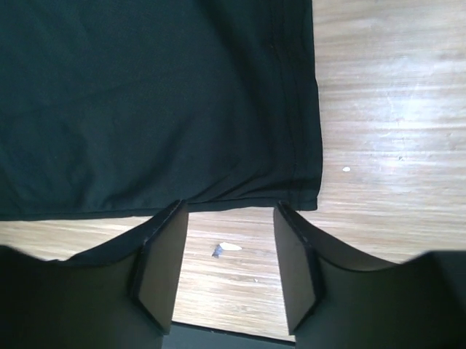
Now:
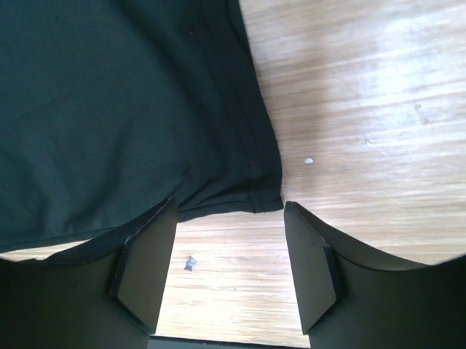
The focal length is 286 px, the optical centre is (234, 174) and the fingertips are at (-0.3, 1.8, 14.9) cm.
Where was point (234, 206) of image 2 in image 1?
[273, 202]
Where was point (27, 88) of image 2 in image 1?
[101, 71]
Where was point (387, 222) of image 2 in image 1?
[406, 232]
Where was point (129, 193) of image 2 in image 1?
[177, 178]
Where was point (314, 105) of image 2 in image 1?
[360, 122]
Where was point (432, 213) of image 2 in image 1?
[446, 228]
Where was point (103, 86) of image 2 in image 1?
[174, 79]
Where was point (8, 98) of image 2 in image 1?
[80, 77]
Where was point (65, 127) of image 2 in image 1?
[128, 110]
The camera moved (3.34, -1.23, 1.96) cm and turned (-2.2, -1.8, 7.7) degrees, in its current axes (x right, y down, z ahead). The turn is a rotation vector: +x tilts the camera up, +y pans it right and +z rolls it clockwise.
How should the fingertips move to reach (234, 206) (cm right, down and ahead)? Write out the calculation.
In image 1: (273, 202)
Lens distortion: small
With the camera's turn undone = (273, 202) rotated by (2.2, 1.8, -7.7) degrees = (285, 185)
Shift in x = 285 - 234 = 51 px
Pixels from centre = 285 - 234 = 51 px
Depth = (focal length * move right - pixels from centre * move ahead) / shift = (286 * 3.34 - 51 * 1.96) / 51 = (955.24 - 99.96) / 51 = 855.28 / 51 = 16.8 cm
Right of the camera = (x - centre x) * depth / focal length = (234 - 234) * 16.8 / 286 = 0.0 cm
Down from the camera = (y - centre y) * depth / focal length = (206 - 174) * 16.8 / 286 = 1.9 cm
Offset = (right, down, depth) - fingertips = (0.0, 1.9, 16.8) - (-0.3, 1.8, 14.9) = (0.3, 0.1, 1.9) cm
Would the fingertips close on that exact spot? maybe
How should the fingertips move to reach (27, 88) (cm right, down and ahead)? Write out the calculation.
In image 1: (101, 71)
Lens distortion: small
With the camera's turn undone = (101, 71) rotated by (2.2, 1.8, -7.7) degrees = (97, 78)
Shift in x = 97 - 27 = 70 px
Pixels from centre = 97 - 234 = -137 px
Depth = (focal length * move right - pixels from centre * move ahead) / shift = (286 * 3.34 - (-137) * 1.96) / 70 = (955.24 - (-268.52)) / 70 = 1223.76 / 70 = 17.5 cm
Right of the camera: about -12.9 cm
Down from the camera: about -5.3 cm
Offset = (right, down, depth) - fingertips = (-12.9, -5.3, 17.5) - (-0.3, 1.8, 14.9) = (-12.6, -7.1, 2.6) cm
Would the fingertips close on that exact spot? no
